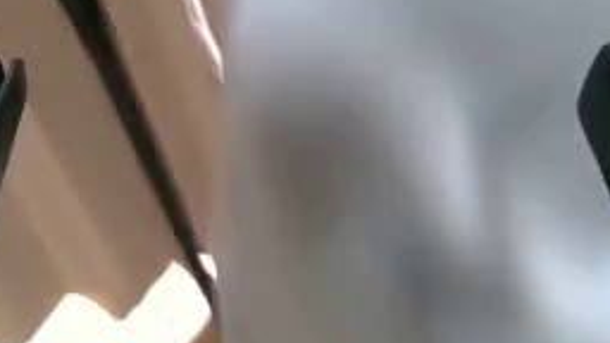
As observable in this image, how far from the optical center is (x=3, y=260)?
1065 millimetres

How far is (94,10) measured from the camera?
53.4cm

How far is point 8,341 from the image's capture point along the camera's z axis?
1.185 metres

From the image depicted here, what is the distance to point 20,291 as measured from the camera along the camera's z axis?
3.670ft

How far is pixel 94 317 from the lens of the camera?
1.227 metres

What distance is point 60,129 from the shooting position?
94.4 cm
